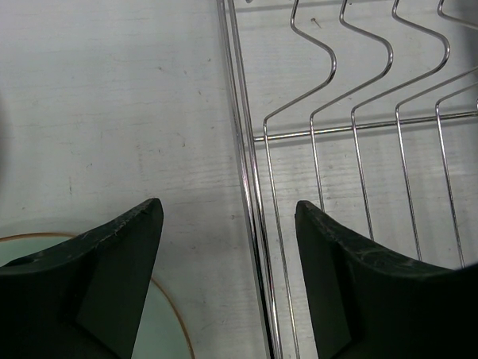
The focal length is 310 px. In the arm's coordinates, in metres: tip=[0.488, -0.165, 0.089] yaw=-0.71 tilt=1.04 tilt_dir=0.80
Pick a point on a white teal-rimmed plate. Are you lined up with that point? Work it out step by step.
White teal-rimmed plate: pixel (162, 335)
Where the gripper would land if lowered vertically: (221, 211)
Gap right in the picture ≈ -0.038 m
Gap up in the picture ≈ -0.079 m
Picture right, in the arm's axes = (cos(yaw), sin(yaw)) = (cos(-0.71), sin(-0.71)) = (0.758, -0.652)
Picture up, in the arm's axes = (-sin(yaw), cos(yaw)) = (0.652, 0.758)
Move = gap right × picture right + gap up × picture up = -0.038 × (0.758, -0.652) + (-0.079) × (0.652, 0.758) = (-0.080, -0.035) m
Goal = tip + move = (0.488, -0.165) + (-0.080, -0.035) = (0.408, -0.200) m
Distance to move = √((-0.080)² + (-0.035)²) = 0.087 m
Lined up (within 0.02 m)? 0.087 ≥ 0.02, so no
